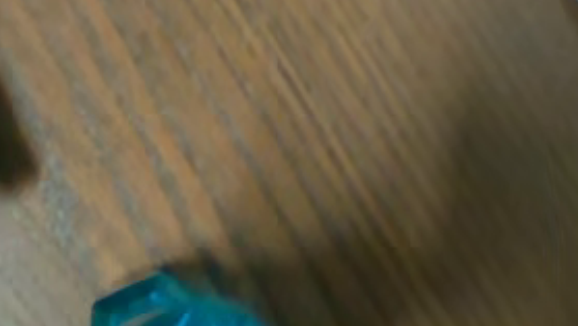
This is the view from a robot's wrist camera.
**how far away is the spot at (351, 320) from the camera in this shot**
8.7 in.

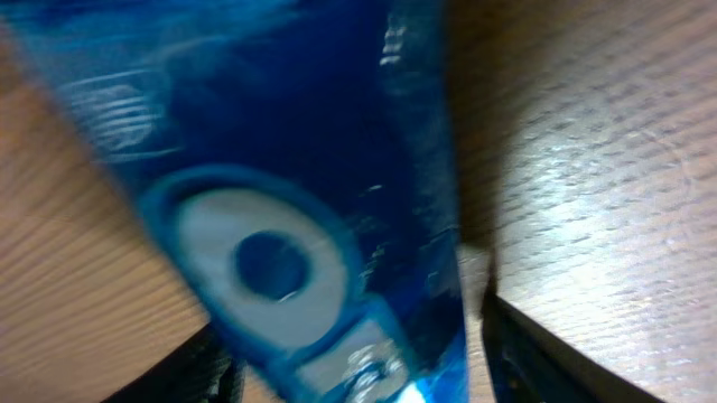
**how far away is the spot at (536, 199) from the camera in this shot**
3.1 in.

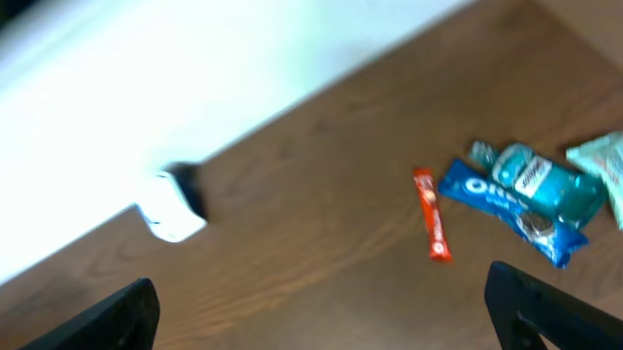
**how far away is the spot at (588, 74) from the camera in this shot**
20.8 in.

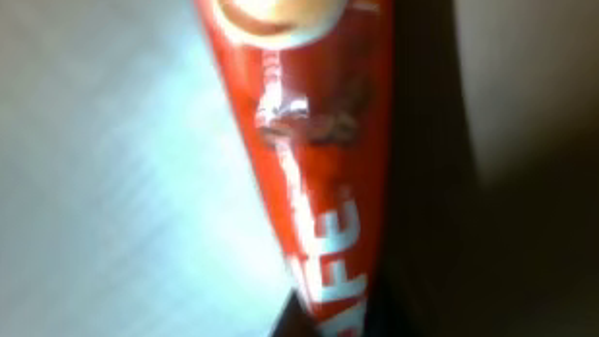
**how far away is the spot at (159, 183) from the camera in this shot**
4.1 in.

